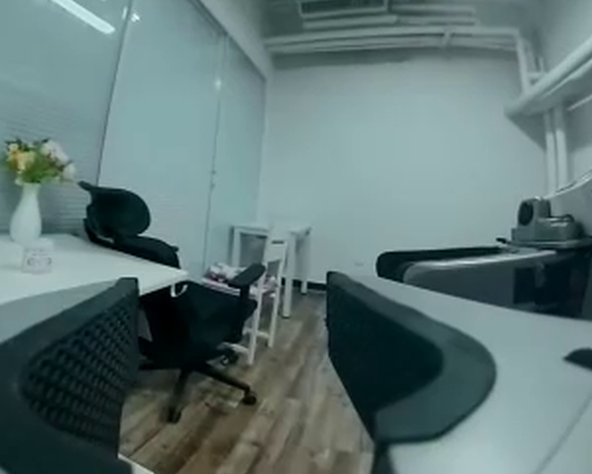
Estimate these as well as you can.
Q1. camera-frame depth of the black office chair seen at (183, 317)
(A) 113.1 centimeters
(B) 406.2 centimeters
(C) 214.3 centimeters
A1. A

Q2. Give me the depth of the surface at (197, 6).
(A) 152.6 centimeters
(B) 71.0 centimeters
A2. A

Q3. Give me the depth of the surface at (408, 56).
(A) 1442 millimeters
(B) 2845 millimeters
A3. B

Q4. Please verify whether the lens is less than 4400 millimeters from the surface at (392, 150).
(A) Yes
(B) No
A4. A

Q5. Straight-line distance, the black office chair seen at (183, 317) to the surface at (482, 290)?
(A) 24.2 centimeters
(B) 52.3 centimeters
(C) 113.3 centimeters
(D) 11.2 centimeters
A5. C

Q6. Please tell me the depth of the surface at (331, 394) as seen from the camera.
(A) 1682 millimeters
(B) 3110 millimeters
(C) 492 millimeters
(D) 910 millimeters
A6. A

